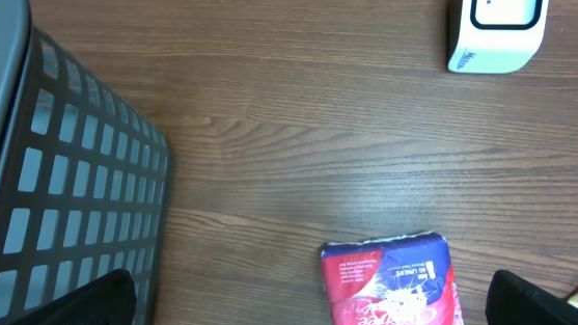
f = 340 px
Depth check: is the surface at (x=465, y=296) in front of the surface at (x=116, y=237) from the camera's point of view? Answer: no
Camera distance of the surface at (x=302, y=232)? [centimeters] Just the number. Answer: 41.4
If I drew a straight line from the surface at (x=9, y=304) to the surface at (x=465, y=296), how long would it be? [centimeters] Just the number. Answer: 41.1
Please compute the straight-line distance between the surface at (x=302, y=232) and the surface at (x=116, y=237). [centimeters] Just the number. Answer: 20.3
